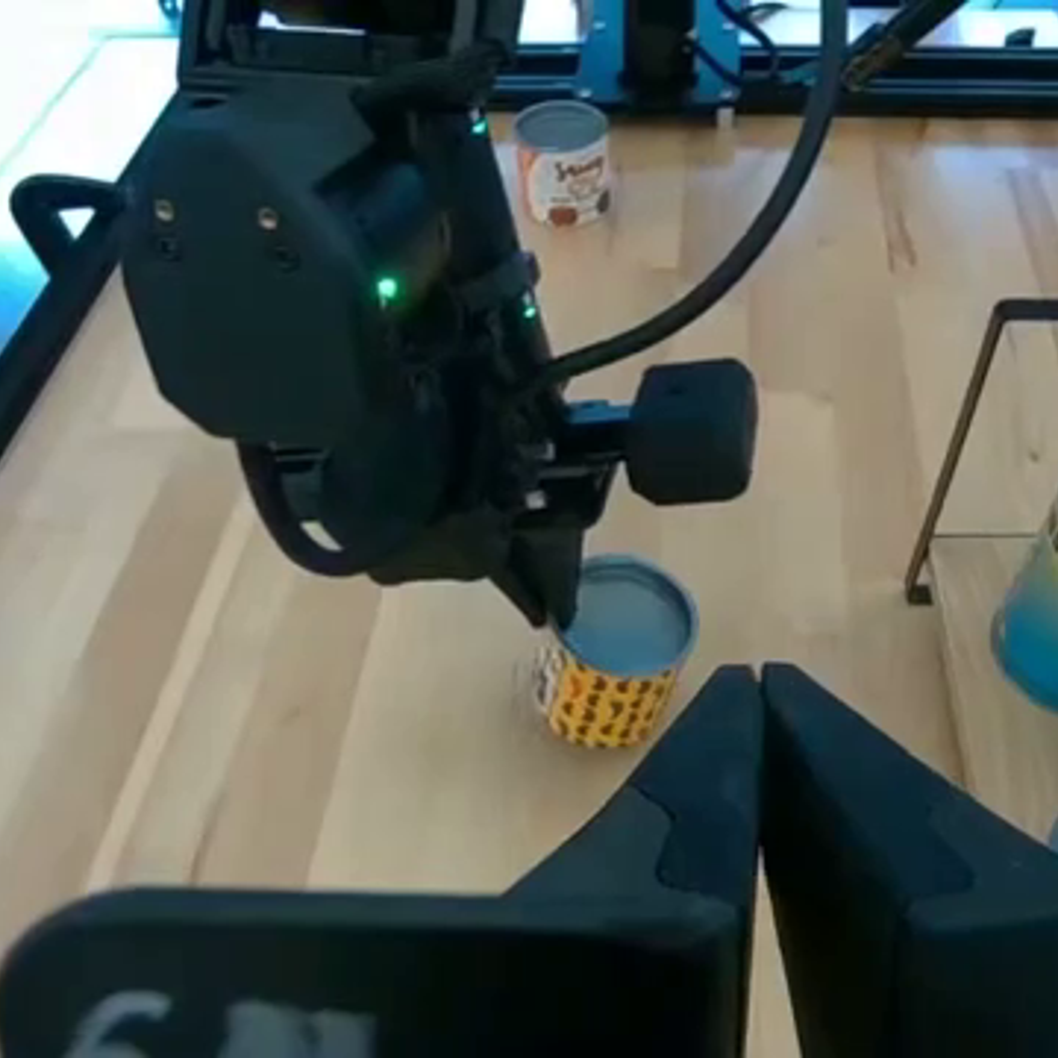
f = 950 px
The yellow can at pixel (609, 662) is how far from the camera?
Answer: ~40.1 cm
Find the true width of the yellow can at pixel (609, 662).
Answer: ~5.3 cm
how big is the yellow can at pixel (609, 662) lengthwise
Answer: ~8.5 cm
